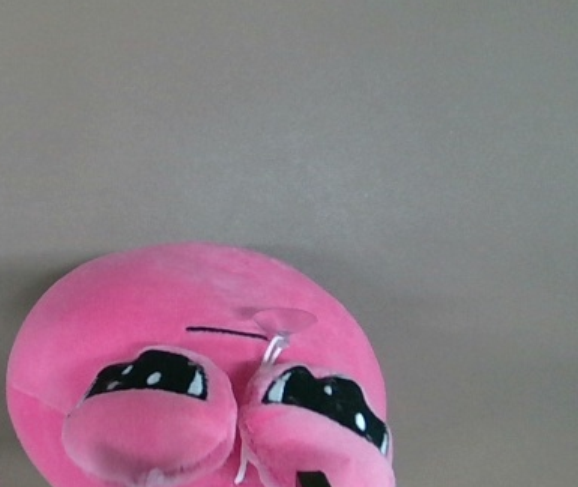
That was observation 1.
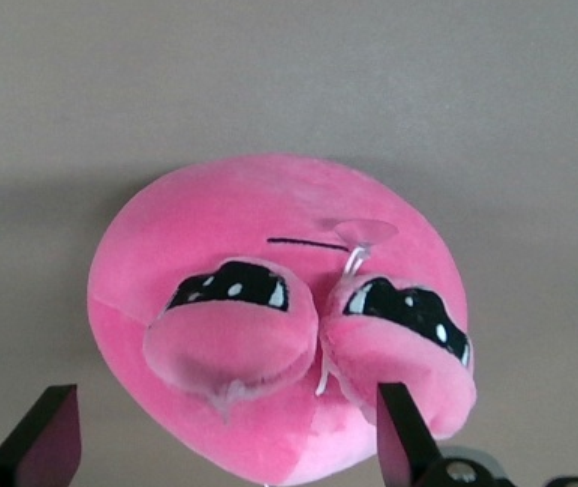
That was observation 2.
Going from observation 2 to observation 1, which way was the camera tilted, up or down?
up
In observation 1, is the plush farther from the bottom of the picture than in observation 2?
no
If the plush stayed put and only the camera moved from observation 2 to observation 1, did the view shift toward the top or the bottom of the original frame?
the top
